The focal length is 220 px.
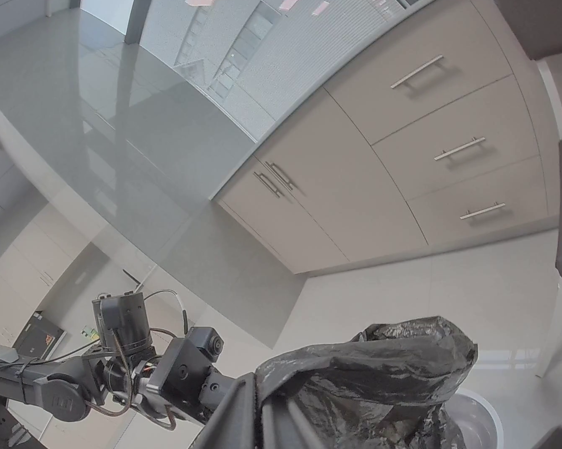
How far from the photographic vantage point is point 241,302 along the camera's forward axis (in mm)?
1057

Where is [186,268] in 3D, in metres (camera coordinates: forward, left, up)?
(0.934, 0.441, -0.199)

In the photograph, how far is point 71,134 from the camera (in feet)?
2.465

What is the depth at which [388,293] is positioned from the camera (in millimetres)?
868

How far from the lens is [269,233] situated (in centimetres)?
115.0

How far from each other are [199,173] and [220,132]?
0.355 metres

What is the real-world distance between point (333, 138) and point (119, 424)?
2.950 m

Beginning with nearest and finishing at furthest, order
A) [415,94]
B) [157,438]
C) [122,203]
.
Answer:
[415,94]
[122,203]
[157,438]

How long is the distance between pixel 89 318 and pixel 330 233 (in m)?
2.749

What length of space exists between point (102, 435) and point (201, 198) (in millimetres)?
2605

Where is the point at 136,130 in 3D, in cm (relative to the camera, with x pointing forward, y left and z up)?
(97.5, 73.9, 52.8)

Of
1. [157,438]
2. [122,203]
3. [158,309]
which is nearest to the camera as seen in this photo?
[122,203]

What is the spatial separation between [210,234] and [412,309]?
0.970 meters

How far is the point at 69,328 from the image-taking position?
5.213 feet

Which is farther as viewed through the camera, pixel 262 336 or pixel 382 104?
pixel 262 336

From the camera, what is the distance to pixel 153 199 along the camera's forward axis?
935 mm

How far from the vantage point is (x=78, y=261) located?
1819 mm

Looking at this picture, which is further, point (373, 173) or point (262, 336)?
point (262, 336)

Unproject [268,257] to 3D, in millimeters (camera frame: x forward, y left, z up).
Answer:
(1251, 72, -188)

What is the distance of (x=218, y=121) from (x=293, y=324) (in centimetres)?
133.4

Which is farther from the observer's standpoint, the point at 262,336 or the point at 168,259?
the point at 262,336

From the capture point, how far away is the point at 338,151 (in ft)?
2.281

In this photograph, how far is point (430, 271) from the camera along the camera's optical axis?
79.2 cm
